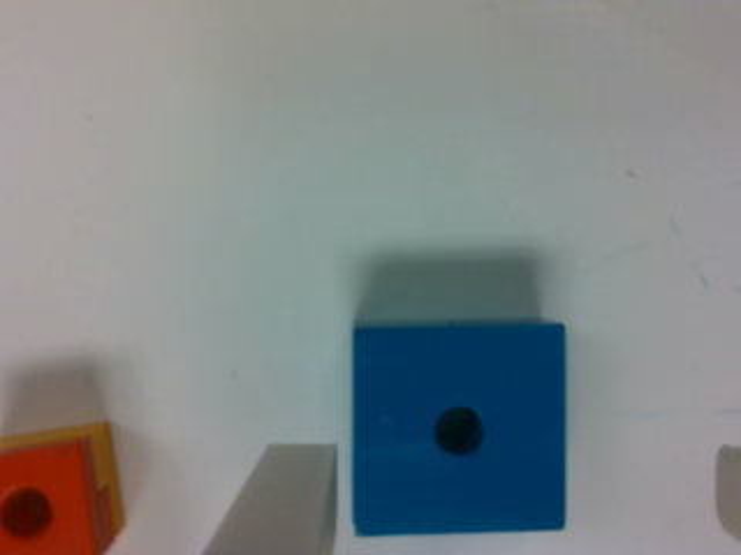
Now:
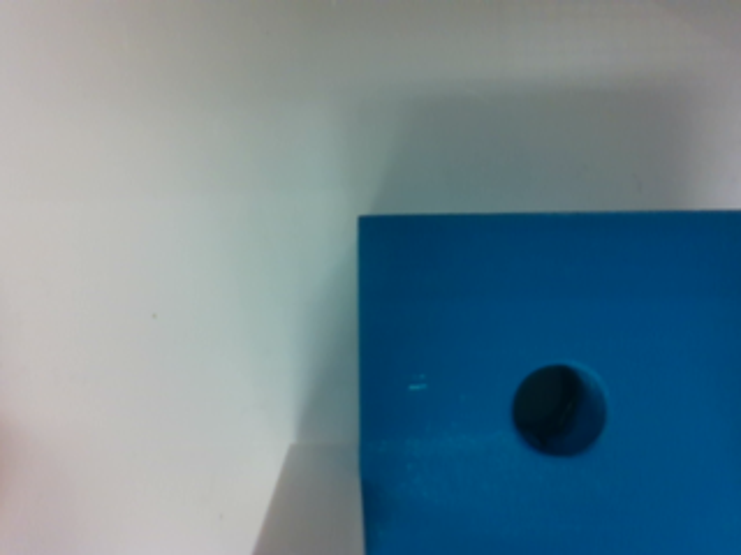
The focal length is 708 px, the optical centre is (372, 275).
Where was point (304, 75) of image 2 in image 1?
[323, 230]
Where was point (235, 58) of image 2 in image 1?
[282, 222]
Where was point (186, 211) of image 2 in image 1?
[254, 311]
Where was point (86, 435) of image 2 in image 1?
[196, 442]
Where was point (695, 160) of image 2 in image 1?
[555, 280]
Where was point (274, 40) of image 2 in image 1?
[305, 210]
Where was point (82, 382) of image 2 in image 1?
[193, 411]
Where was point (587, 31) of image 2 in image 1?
[490, 204]
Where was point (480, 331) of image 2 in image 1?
[420, 389]
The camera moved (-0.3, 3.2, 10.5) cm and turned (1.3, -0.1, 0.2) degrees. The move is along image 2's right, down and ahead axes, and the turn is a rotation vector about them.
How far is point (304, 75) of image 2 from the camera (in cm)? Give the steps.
Match in image 1: (323, 230)
Lens distortion: small
Without the rotation = (323, 230) rotated by (-1.3, 0.1, -0.2) degrees = (324, 246)
Parallax in y = 246 − 75 = 171 px
Pixels from centre = 246 − 275 = -29 px
Depth = (focal length × move down − pixels from centre × move ahead) ÷ parallax = (708 × 3.2 − (-29) × 10.5) ÷ 171 = (2265.6 − (-304.5)) ÷ 171 = 2570.1 ÷ 171 = 15.0 cm
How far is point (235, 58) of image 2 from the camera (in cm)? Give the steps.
Match in image 1: (282, 222)
Lens distortion: small
Without the rotation = (282, 222) rotated by (-1.3, 0.1, -0.2) degrees = (283, 238)
Parallax in y = 238 − 58 = 180 px
Pixels from centre = 238 − 275 = -37 px
Depth = (focal length × move down − pixels from centre × move ahead) ÷ parallax = (708 × 3.2 − (-37) × 10.5) ÷ 180 = (2265.6 − (-388.5)) ÷ 180 = 2654.1 ÷ 180 = 14.7 cm
